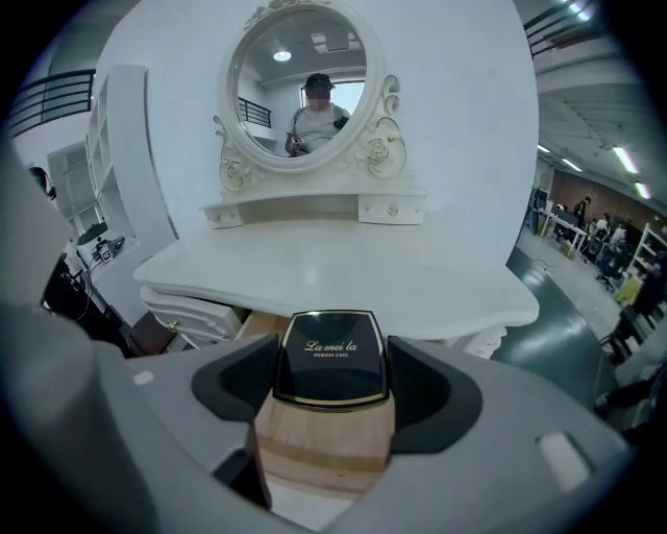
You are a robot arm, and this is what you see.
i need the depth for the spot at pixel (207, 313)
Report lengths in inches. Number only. 9.1
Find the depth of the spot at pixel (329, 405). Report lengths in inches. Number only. 2.7
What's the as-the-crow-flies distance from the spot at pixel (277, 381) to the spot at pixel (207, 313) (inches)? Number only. 9.6
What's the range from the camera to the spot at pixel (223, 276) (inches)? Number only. 10.3
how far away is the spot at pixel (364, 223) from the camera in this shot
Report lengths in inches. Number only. 16.0
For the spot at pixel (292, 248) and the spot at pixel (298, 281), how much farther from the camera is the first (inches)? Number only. 3.4
